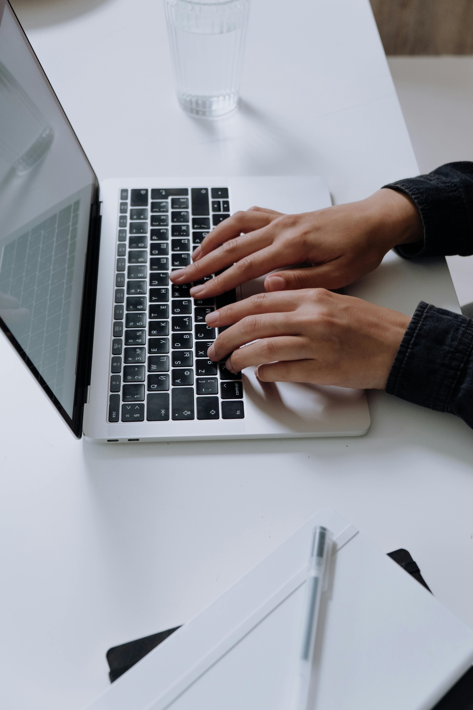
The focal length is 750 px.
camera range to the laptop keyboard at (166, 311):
58 cm.
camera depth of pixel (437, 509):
51 cm.
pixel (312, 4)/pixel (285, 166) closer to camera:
Pixel (285, 166).
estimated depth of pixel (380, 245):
61 cm.
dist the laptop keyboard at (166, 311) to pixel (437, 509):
25 cm.
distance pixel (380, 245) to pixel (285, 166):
13 cm.
